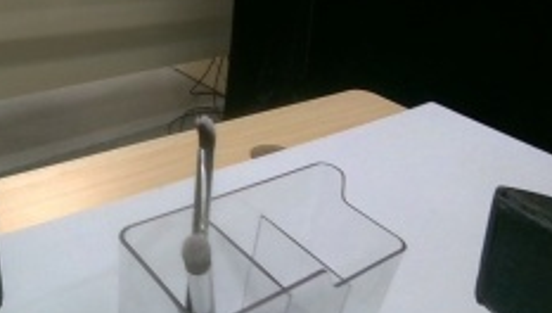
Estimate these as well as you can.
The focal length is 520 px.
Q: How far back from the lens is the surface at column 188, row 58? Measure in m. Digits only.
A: 1.83
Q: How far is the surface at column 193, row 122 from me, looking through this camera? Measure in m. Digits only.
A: 2.00
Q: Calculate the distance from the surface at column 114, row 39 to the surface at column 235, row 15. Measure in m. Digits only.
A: 0.43
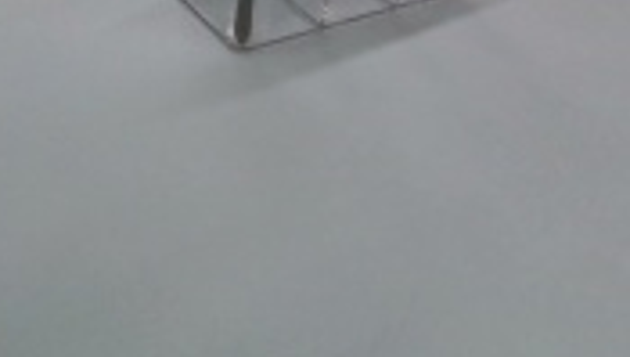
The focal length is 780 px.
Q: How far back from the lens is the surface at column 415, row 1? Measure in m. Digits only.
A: 0.36
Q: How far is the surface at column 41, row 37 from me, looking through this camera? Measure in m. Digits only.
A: 0.30
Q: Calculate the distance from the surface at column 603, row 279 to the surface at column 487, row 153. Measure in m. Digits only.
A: 0.06
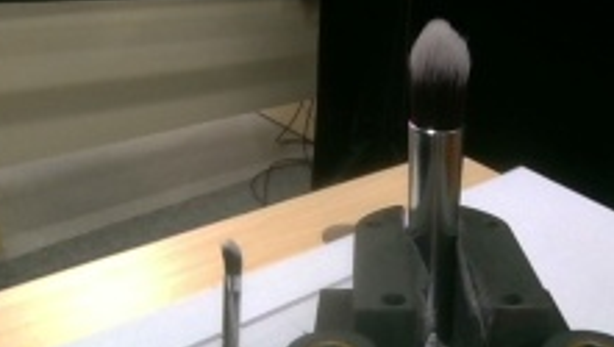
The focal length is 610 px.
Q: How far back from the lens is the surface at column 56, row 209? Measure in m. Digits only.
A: 1.73
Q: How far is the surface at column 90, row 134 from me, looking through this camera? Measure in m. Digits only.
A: 1.54
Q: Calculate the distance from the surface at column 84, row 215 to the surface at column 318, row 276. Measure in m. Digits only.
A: 1.42
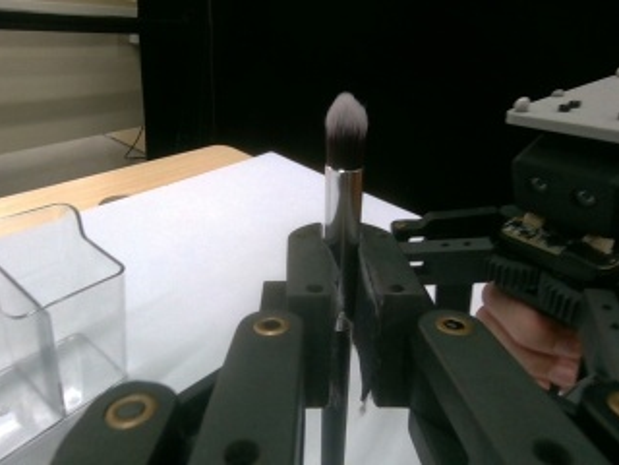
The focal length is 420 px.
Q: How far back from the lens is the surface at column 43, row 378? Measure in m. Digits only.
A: 0.21
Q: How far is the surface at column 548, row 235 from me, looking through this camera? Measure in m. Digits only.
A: 0.18
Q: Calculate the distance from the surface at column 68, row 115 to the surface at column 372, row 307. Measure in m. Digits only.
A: 1.71
